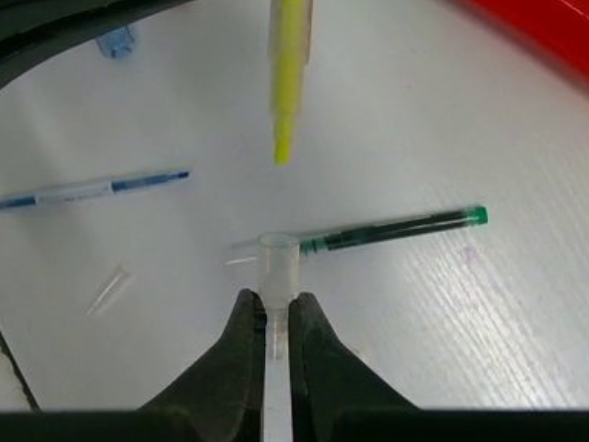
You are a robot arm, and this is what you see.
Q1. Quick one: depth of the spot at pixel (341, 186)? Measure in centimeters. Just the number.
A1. 32.9

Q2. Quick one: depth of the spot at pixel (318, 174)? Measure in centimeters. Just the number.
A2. 33.0

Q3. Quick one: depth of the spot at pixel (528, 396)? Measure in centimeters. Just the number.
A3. 31.6

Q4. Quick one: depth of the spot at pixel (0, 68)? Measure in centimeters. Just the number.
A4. 13.4

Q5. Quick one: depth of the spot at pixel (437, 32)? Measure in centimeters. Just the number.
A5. 32.1

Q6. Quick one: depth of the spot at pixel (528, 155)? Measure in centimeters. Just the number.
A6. 31.5

